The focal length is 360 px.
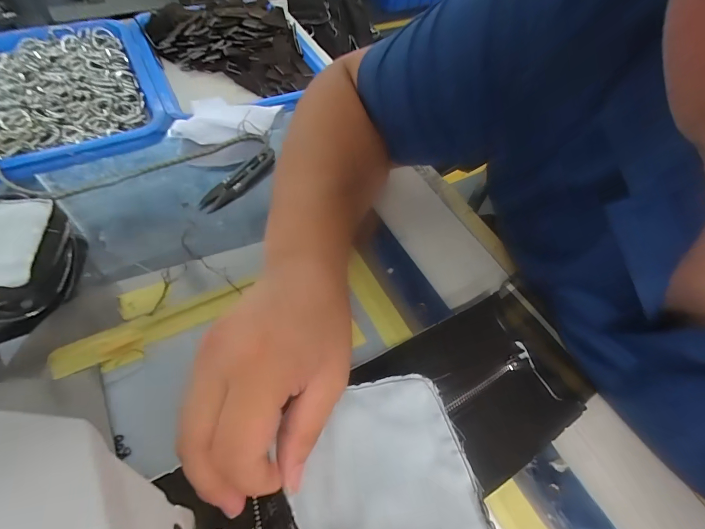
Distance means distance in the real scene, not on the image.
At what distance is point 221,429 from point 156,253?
0.222 metres

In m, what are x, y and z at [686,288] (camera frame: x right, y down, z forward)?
(0.218, 0.015, 0.237)

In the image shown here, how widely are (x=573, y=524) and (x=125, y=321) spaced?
36.3 cm

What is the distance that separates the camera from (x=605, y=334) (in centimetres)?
28.7

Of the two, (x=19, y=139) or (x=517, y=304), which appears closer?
(x=517, y=304)

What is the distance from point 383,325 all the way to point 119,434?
0.207 meters

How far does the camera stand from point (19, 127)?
0.406 m

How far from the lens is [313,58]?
542 millimetres

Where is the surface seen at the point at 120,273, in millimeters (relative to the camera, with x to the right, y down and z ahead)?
(-204, 7, 321)

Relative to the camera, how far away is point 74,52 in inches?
19.05

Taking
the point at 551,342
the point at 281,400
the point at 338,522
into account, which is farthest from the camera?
the point at 551,342

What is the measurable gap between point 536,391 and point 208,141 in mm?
414

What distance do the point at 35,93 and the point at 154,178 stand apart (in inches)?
8.21

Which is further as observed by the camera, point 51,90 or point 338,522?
point 51,90

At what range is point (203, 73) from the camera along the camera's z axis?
20.42 inches

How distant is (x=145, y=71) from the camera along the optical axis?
47.7cm

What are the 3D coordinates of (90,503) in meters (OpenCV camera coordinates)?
(-0.057, 0.052, 0.079)

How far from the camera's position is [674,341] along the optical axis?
22.1 centimetres

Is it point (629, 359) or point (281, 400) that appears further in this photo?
point (629, 359)

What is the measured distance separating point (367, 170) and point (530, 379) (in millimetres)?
225

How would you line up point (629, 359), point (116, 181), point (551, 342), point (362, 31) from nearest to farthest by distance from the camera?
point (629, 359), point (551, 342), point (116, 181), point (362, 31)

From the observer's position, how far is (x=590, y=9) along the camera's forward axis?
20.1 centimetres

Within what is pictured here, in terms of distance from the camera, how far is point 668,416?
0.253m
